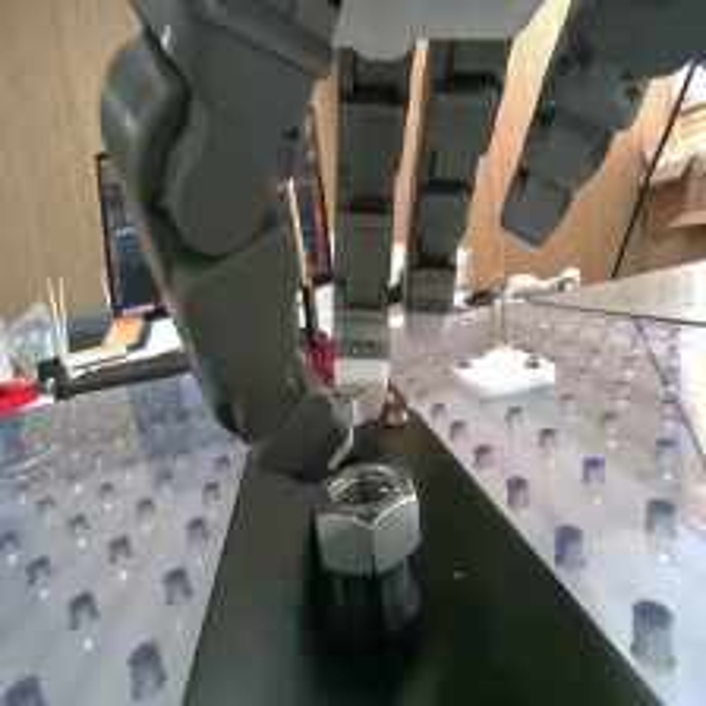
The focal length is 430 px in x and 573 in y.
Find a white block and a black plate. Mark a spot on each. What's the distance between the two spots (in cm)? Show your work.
White block: at (505, 370), depth ≈ 20.7 cm
Black plate: at (471, 616), depth ≈ 7.7 cm
Offset across the image ≈ 5.8 cm
Depth offset = 20.7 - 7.7 = 13.0 cm
Total distance = √(offset across the image² + depth offset²) = √(5.8² + 13.0²) = 14.2 cm
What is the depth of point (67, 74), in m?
2.424
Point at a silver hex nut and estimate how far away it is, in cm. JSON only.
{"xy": [367, 521], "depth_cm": 7.4}
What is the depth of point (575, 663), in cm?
6.6
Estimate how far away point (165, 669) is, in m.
0.090
